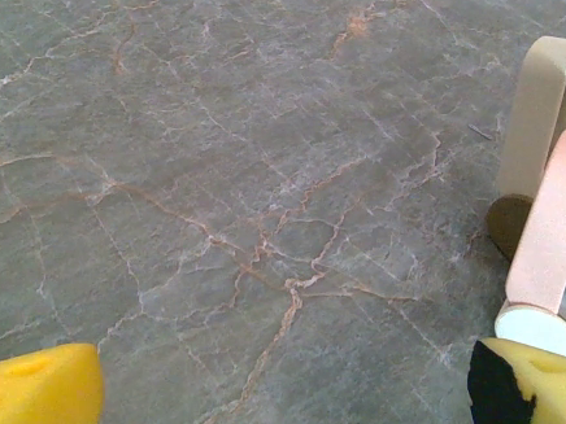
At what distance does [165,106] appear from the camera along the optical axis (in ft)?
0.60

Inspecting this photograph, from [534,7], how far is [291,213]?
0.866 ft

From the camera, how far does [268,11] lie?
23.5cm

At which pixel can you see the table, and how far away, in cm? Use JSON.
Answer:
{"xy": [195, 126], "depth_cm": 18.4}

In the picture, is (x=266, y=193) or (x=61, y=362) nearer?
(x=61, y=362)

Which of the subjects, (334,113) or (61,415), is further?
(334,113)

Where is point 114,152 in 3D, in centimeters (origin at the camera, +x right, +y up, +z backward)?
(-5.5, 2.0, -16.7)

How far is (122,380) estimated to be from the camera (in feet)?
0.43

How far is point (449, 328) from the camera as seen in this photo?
0.17 metres

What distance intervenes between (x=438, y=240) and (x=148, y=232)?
0.346ft

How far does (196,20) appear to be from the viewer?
215 mm

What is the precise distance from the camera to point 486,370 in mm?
88

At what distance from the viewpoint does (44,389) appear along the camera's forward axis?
0.253ft

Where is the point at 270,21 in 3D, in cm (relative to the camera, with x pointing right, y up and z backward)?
(-0.6, 8.8, -23.1)

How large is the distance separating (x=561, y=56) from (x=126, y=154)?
5.69 inches

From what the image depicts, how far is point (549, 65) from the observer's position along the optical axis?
0.531 feet

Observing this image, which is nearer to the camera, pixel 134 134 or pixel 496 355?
pixel 496 355

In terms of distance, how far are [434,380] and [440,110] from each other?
0.13 metres
